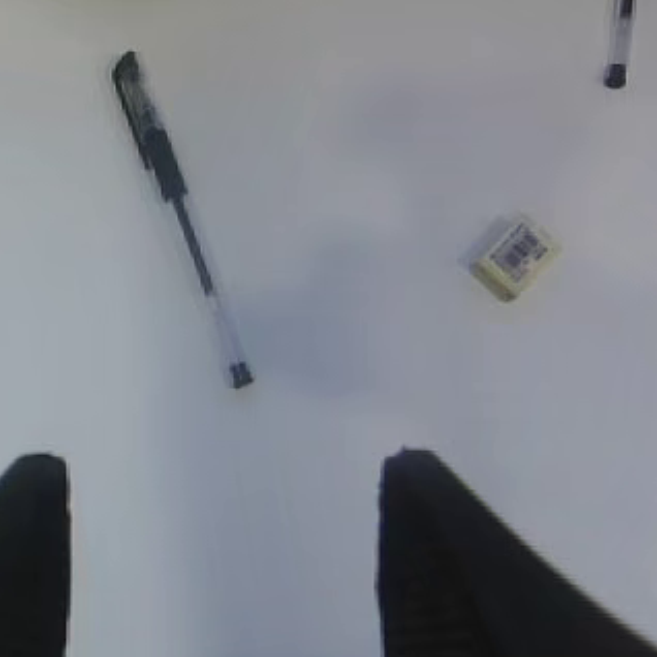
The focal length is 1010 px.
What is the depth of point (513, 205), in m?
0.450
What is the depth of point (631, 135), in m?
0.469
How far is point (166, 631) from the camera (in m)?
0.376
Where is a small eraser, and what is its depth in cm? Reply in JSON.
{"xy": [511, 261], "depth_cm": 42.9}
